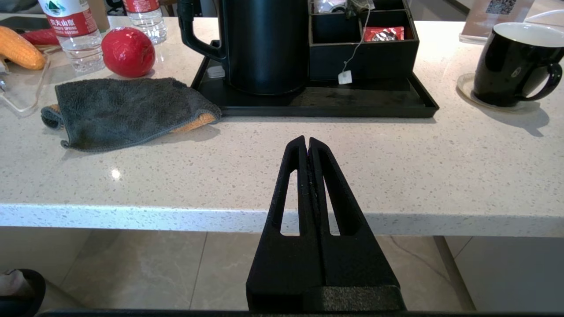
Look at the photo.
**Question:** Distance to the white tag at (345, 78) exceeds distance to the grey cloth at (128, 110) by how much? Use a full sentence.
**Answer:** The distance from the camera to the white tag at (345, 78) exceeds that to the grey cloth at (128, 110) by 0.091 meters.

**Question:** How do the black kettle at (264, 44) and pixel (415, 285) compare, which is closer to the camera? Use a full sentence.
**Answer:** When the black kettle at (264, 44) and pixel (415, 285) are compared by distance to the camera, the closer is the black kettle at (264, 44).

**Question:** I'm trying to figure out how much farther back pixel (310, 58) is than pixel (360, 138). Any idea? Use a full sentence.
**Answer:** Taking pixel (360, 138) as the reference, pixel (310, 58) is farther away by 0.085 meters.

